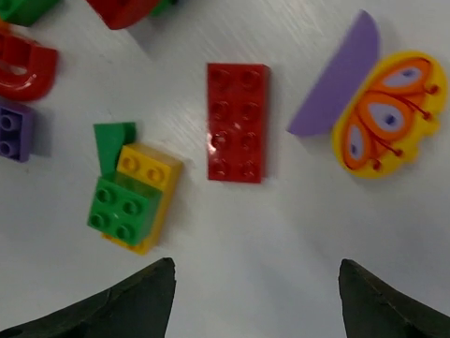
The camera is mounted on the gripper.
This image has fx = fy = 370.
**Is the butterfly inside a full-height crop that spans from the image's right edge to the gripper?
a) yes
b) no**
a

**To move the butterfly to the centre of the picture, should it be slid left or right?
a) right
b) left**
b

